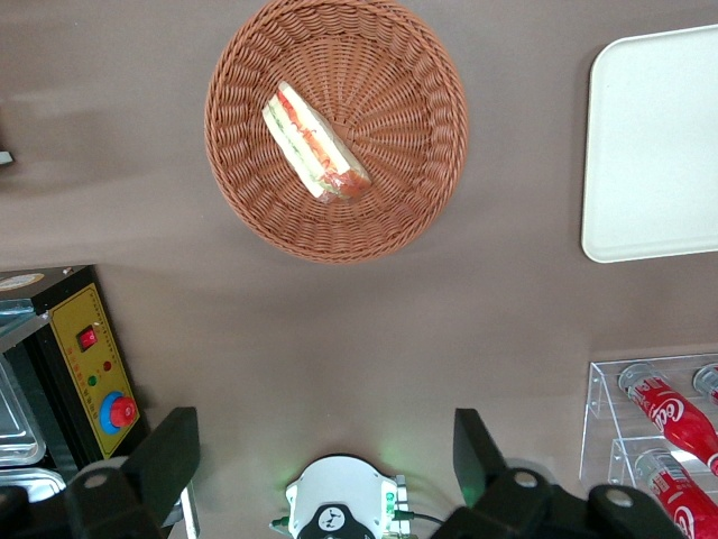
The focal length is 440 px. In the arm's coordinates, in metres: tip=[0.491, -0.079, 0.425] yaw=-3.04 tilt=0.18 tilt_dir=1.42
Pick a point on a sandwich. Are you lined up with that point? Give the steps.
Sandwich: pixel (315, 144)
Where the gripper would land: (364, 207)
Gap right in the image ≈ -0.046 m
Gap up in the image ≈ 0.082 m
Image right, in the arm's axes = (cos(yaw), sin(yaw)) = (cos(-3.04), sin(-3.04)) = (-0.995, -0.101)
Image up, in the arm's axes = (-sin(yaw), cos(yaw)) = (0.101, -0.995)
Move = gap right * image right + gap up * image up = -0.046 * (-0.995, -0.101) + 0.082 * (0.101, -0.995) = (0.054, -0.077) m
Goal = tip + move = (0.491, -0.079) + (0.054, -0.077) = (0.545, -0.156) m
Distance to move = sqrt(0.054^2 + (-0.077)^2) = 0.094 m
Lined up (within 0.02 m)? 0.094 >= 0.02, so no
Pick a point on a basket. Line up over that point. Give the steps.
Basket: pixel (404, 168)
Where the gripper would land: (364, 207)
Gap right in the image ≈ 0.049 m
Gap up in the image ≈ 0.047 m
Image right, in the arm's axes = (cos(yaw), sin(yaw)) = (cos(-3.04), sin(-3.04)) = (-0.995, -0.101)
Image up, in the arm's axes = (-sin(yaw), cos(yaw)) = (0.101, -0.995)
Move = gap right * image right + gap up * image up = 0.049 * (-0.995, -0.101) + 0.047 * (0.101, -0.995) = (-0.044, -0.052) m
Goal = tip + move = (0.491, -0.079) + (-0.044, -0.052) = (0.447, -0.131) m
Distance to move = sqrt((-0.044)^2 + (-0.052)^2) = 0.068 m
Already lined up (within 0.02 m)? 0.068 >= 0.02, so no
